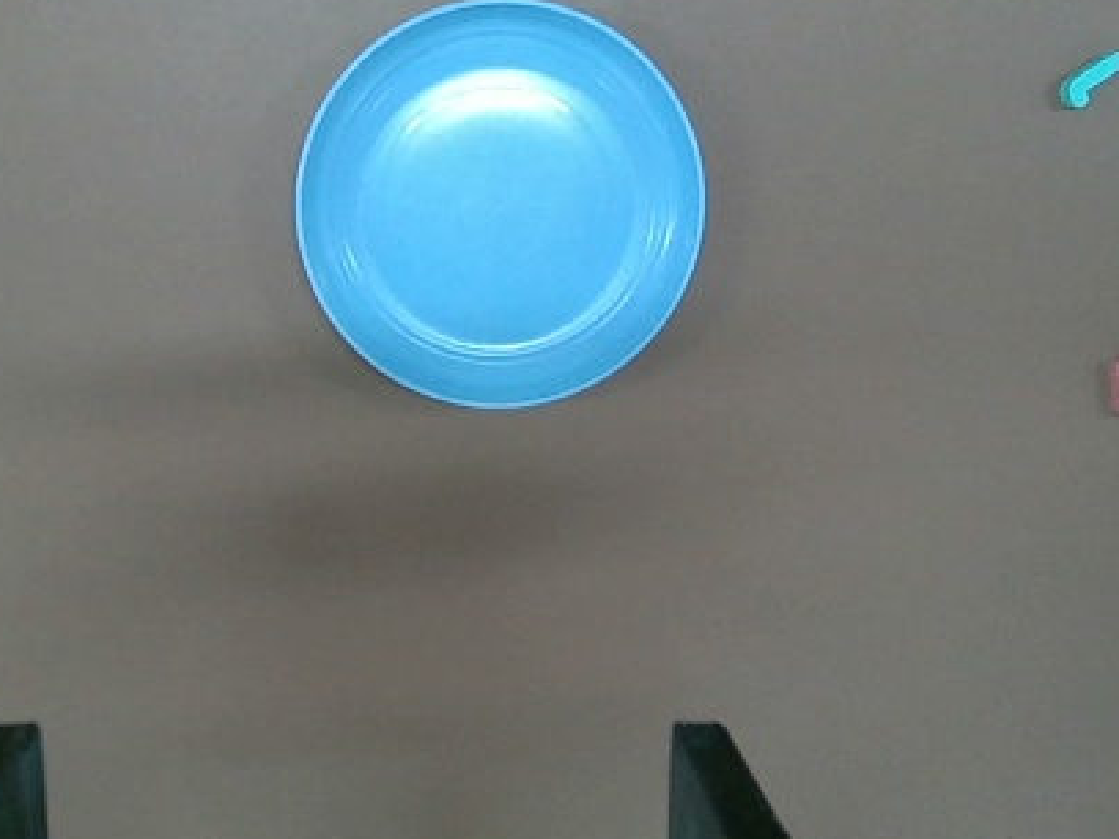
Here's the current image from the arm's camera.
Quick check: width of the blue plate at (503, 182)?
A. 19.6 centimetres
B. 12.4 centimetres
A.

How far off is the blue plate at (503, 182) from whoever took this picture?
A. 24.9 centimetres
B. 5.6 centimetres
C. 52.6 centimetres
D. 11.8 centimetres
C.

